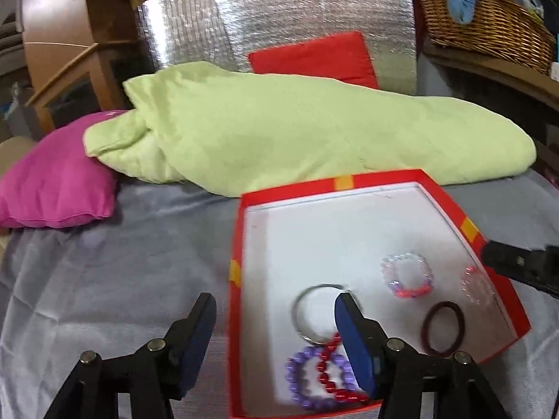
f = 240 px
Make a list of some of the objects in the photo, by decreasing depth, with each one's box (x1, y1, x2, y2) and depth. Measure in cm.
1. red cushion: [248, 31, 378, 89]; 61.9 cm
2. green pillow: [84, 61, 536, 197]; 30.5 cm
3. silver bangle: [291, 284, 361, 346]; 19.6 cm
4. purple bead bracelet: [286, 346, 357, 411]; 16.9 cm
5. dark brown hair tie: [421, 301, 465, 358]; 16.7 cm
6. red bead bracelet: [316, 333, 369, 403]; 14.4 cm

